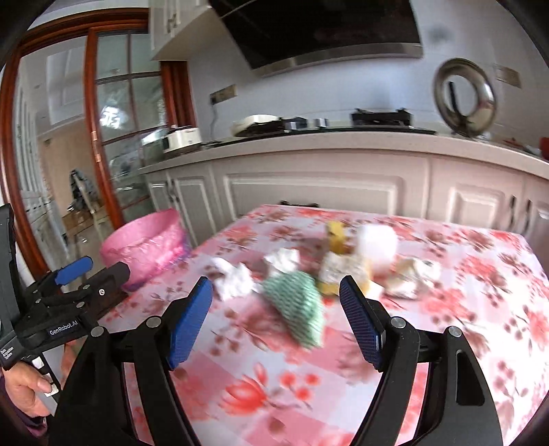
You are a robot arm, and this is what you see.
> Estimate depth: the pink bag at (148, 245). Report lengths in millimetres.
370 mm, roughly.
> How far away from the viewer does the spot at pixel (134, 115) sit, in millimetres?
1171 mm or so.
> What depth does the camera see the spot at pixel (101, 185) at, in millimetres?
Somewhere near 1039 mm.
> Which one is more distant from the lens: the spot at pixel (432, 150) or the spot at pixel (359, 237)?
The spot at pixel (432, 150) is the farther one.
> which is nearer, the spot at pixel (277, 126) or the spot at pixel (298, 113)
Closer: the spot at pixel (277, 126)
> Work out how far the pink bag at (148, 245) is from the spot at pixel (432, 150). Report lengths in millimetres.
It comes to 628 mm.
